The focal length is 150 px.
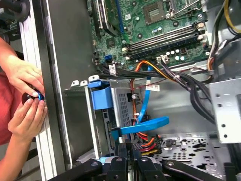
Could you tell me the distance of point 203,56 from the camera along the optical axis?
0.279 meters

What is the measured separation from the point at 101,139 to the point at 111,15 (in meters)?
0.238

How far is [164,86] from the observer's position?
32.5cm

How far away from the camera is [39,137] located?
493mm

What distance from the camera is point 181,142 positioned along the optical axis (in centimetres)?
28.7

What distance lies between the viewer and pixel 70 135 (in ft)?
0.807

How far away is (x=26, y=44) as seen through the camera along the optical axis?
1.692ft

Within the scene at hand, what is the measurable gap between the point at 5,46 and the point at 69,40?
407 mm

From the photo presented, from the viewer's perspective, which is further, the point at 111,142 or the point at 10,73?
the point at 10,73

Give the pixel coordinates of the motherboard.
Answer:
[158, 22]

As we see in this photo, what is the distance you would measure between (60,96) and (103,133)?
0.279 feet

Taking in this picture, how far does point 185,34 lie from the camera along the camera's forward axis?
0.283 metres

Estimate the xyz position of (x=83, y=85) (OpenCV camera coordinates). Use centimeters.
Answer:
(-5.2, -1.0, 21.7)

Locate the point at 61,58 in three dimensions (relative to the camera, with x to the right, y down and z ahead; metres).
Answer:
(-0.096, -0.054, 0.244)

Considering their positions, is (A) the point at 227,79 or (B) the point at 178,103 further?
(B) the point at 178,103

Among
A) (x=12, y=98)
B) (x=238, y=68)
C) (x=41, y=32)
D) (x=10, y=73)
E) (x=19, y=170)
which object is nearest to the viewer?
(x=238, y=68)

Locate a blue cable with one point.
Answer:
[144,126]

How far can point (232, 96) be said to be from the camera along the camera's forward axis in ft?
0.467

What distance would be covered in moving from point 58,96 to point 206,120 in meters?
0.277
